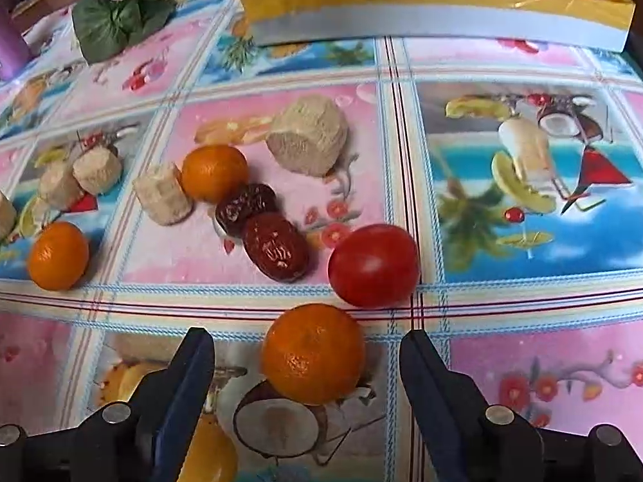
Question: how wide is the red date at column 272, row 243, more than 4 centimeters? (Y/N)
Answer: N

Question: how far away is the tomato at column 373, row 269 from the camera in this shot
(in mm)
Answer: Roughly 128 millimeters from the viewpoint.

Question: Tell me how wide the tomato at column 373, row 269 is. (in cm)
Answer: I'd put it at 3.1 centimeters.

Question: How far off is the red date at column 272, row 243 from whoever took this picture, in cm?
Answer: It's 15.0 centimeters away.

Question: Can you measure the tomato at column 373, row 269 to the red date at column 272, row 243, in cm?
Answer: Approximately 4.2 centimeters.

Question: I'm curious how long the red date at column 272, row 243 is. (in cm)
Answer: I'd guess 3.1 centimeters.

